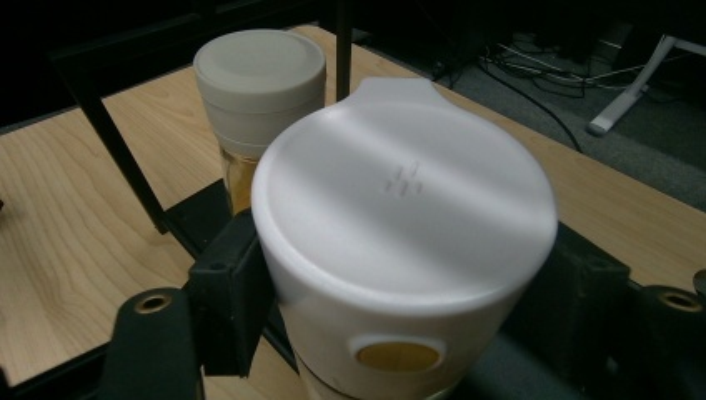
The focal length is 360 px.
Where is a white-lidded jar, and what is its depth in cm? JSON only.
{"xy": [258, 65], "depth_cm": 15.0}
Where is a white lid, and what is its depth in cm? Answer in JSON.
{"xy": [405, 210], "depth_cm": 6.8}
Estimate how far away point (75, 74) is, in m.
0.180
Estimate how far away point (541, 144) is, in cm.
37.5
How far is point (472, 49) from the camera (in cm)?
161.4
